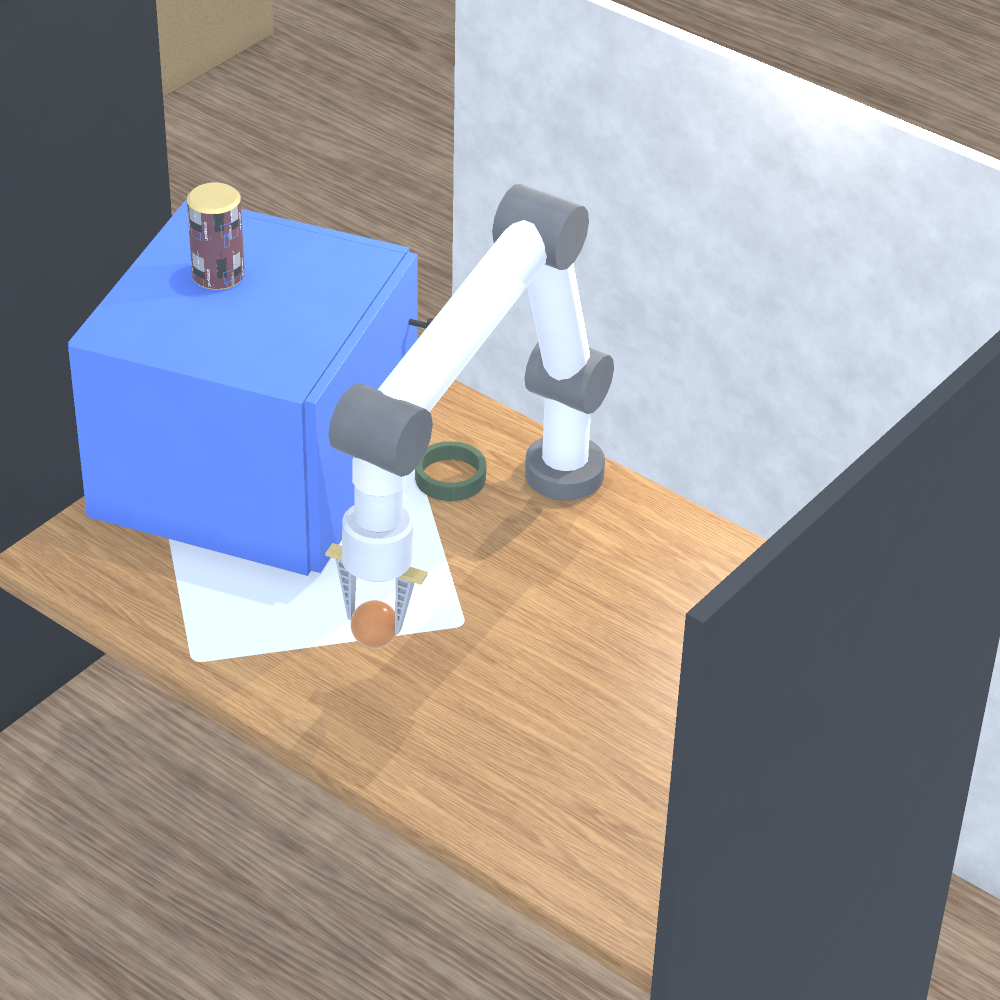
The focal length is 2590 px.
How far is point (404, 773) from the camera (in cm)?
299.5
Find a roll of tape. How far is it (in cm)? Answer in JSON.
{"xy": [455, 488], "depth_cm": 335.0}
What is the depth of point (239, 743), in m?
4.01
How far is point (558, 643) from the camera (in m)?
3.17
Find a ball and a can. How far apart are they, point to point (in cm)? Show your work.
Ball: pixel (373, 624), depth ≈ 301.8 cm
Can: pixel (216, 236), depth ≈ 318.2 cm
Gap in the image plane ≈ 51.0 cm
Depth gap = 318.2 - 301.8 = 16.4 cm
Total distance = √(gap in the image plane² + depth gap²) = √(51.0² + 16.4²) = 53.6 cm
